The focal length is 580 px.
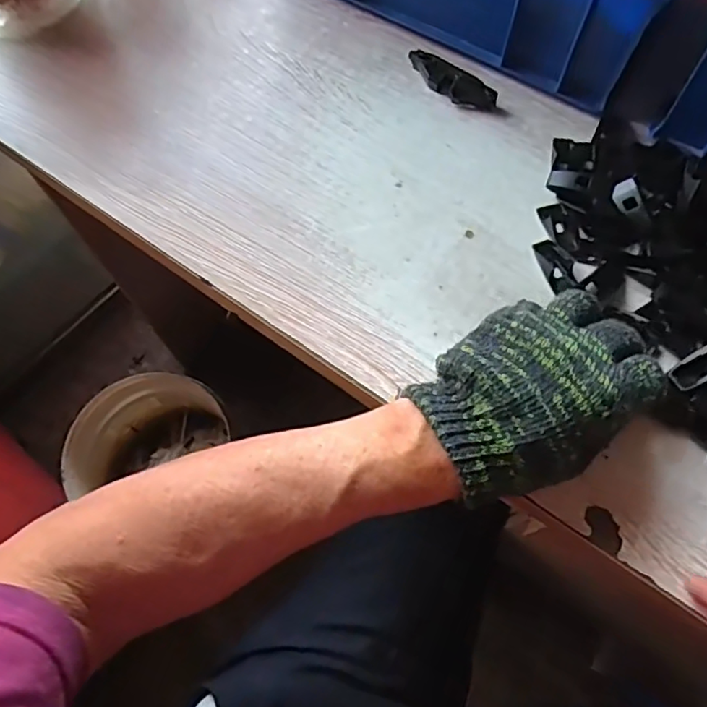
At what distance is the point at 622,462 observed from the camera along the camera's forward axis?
35.2 centimetres

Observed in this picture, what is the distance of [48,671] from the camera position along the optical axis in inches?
9.97

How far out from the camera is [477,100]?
0.46 meters

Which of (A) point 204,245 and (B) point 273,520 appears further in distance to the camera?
(A) point 204,245

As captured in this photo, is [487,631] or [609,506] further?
[487,631]

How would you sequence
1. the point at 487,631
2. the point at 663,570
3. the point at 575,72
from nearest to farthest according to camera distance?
the point at 663,570 < the point at 575,72 < the point at 487,631

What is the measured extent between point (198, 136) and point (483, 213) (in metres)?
0.24

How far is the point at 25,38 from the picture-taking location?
49.6 centimetres

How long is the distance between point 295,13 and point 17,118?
256 mm

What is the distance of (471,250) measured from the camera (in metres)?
0.41

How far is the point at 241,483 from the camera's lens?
1.013 ft

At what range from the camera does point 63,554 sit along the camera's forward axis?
11.03 inches

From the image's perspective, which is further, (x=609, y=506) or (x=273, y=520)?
(x=609, y=506)

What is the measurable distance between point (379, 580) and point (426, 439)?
275 mm

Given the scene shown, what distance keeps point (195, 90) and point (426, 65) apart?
0.632ft

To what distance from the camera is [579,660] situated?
975 mm

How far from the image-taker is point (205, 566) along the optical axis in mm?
305

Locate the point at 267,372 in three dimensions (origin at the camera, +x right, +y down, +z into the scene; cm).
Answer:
(-17.9, 3.8, 117.7)

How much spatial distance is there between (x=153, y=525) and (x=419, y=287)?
22.6 centimetres

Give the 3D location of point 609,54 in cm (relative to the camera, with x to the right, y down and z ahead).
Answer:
(18.2, -21.4, 41.0)

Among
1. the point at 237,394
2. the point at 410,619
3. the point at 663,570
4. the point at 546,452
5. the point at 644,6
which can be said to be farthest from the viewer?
the point at 237,394

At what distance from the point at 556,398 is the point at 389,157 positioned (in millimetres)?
239

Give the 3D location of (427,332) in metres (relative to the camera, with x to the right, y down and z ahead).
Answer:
(0.049, -0.014, 0.387)
